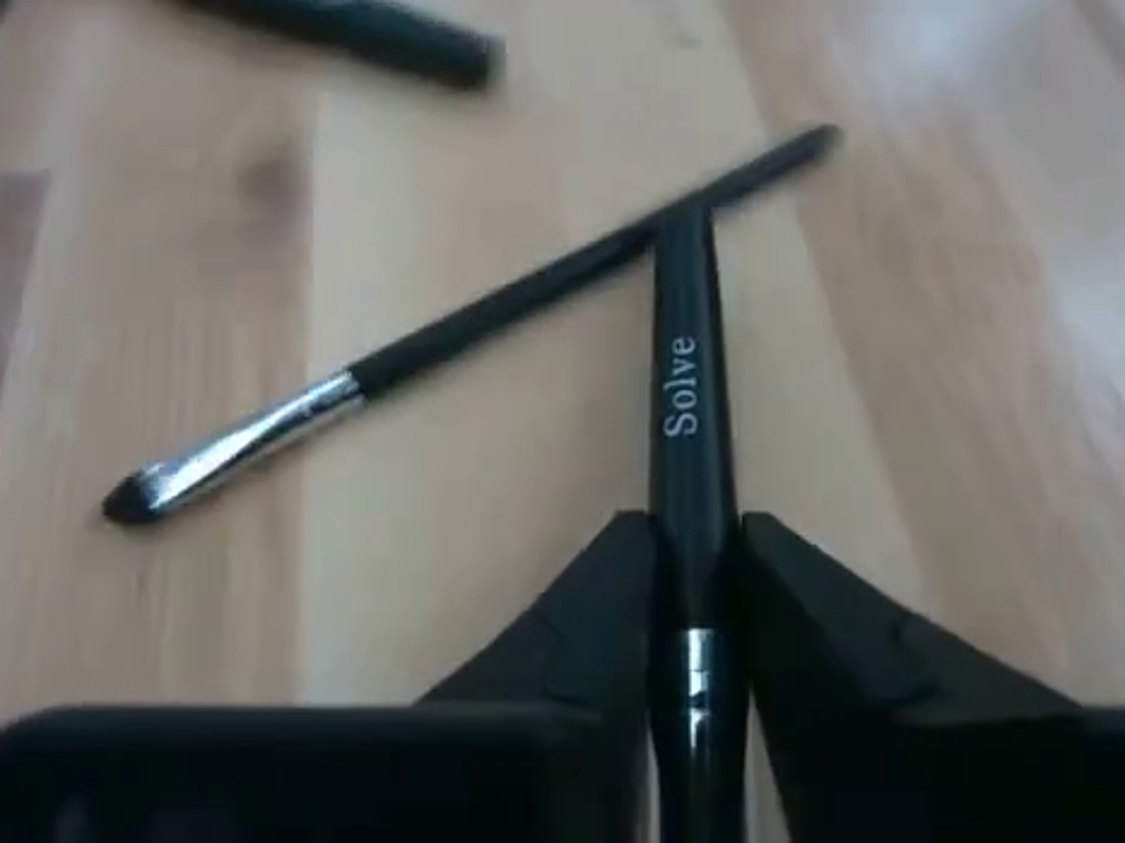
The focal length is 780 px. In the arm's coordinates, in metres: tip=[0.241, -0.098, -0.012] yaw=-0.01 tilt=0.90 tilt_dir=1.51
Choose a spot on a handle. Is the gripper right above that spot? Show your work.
Handle: pixel (682, 422)
Spot straight below the gripper: (698, 553)
Gap right in the image ~ -0.003 m
Gap up in the image ~ 0.013 m
Image right, in the arm's axes = (cos(yaw), sin(yaw)) = (cos(-0.01), sin(-0.01)) = (1.000, -0.010)
Image up, in the arm's axes = (-sin(yaw), cos(yaw)) = (0.010, 1.000)
Move = gap right * image right + gap up * image up = -0.003 * (1.000, -0.010) + 0.013 * (0.010, 1.000) = (-0.003, 0.013) m
New position = tip + move = (0.241, -0.098) + (-0.003, 0.013) = (0.238, -0.085) m
Length of the move = sqrt((-0.003)**2 + 0.013**2) = 0.013 m
Lined up (within 0.02 m)? 0.013 < 0.02, so yes
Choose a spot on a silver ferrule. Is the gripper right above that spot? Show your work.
Silver ferrule: pixel (280, 427)
Spot straight below the gripper: (698, 553)
Gap right in the image ~ -0.061 m
Gap up in the image ~ 0.017 m
Image right, in the arm's axes = (cos(yaw), sin(yaw)) = (cos(-0.01), sin(-0.01)) = (1.000, -0.010)
Image up, in the arm's axes = (-sin(yaw), cos(yaw)) = (0.010, 1.000)
Move = gap right * image right + gap up * image up = -0.061 * (1.000, -0.010) + 0.017 * (0.010, 1.000) = (-0.061, 0.018) m
New position = tip + move = (0.241, -0.098) + (-0.061, 0.018) = (0.180, -0.080) m
Length of the move = sqrt((-0.061)**2 + 0.018**2) = 0.064 m
Lined up (within 0.02 m)? 0.064 >= 0.02, so no
